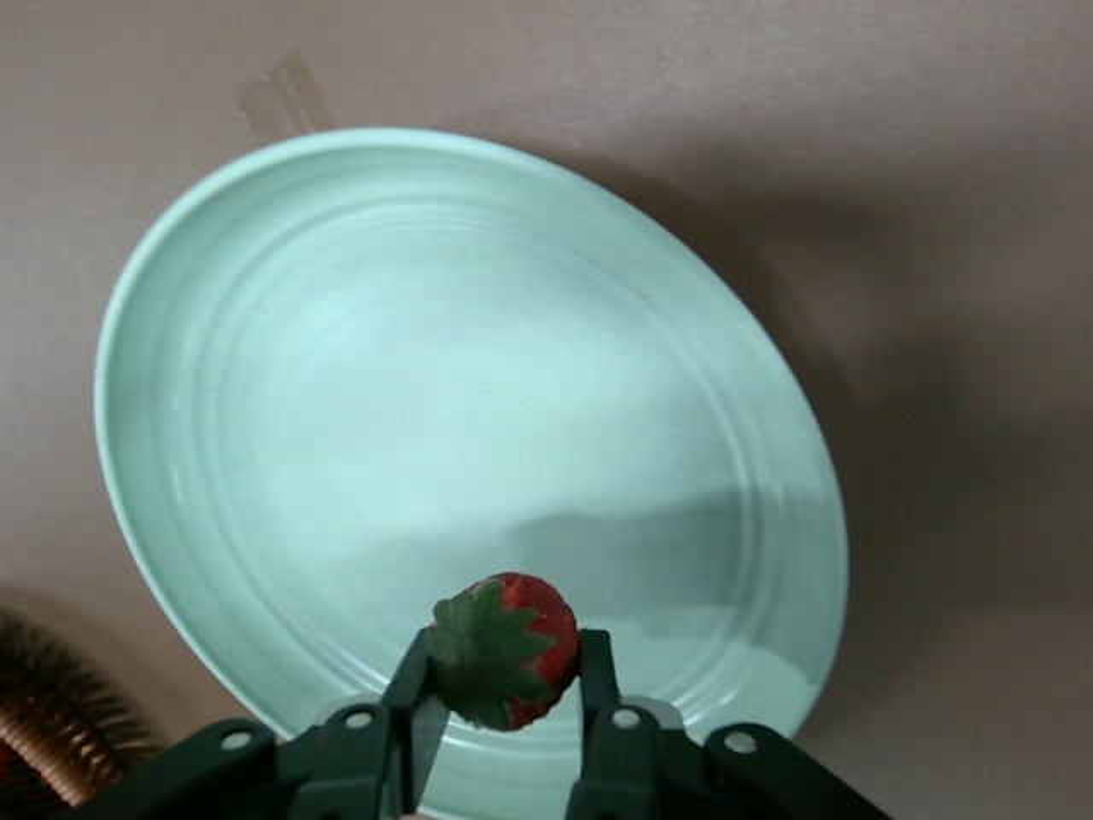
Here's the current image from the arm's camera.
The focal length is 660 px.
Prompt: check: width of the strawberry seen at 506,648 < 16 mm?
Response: no

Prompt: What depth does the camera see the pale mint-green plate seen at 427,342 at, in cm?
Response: approx. 16.7 cm

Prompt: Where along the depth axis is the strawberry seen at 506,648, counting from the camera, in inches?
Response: approx. 5.4 in

